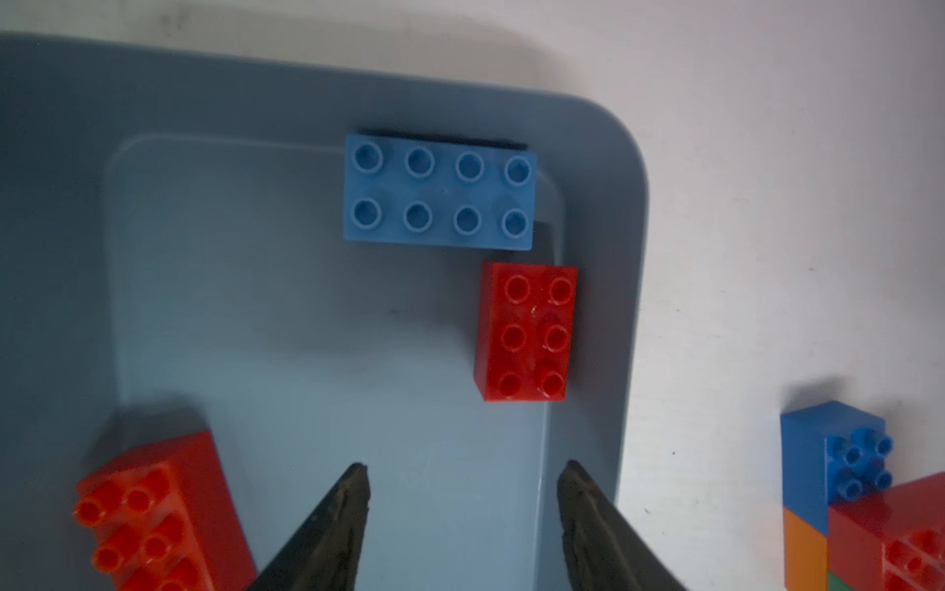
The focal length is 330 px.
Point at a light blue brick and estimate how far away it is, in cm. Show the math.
Location: (464, 202)
Opposite edges: (344, 186), (534, 198)
Apparent size = √((534 − 344)² + (198 − 186)²) = 190 px
Actual size ≈ 6.2 cm
Distance = focal length × actual size ÷ apparent size = 330 × 6.2 ÷ 190 = 10.8 cm
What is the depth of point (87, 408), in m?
0.114
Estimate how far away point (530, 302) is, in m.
0.117
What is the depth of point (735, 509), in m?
0.168
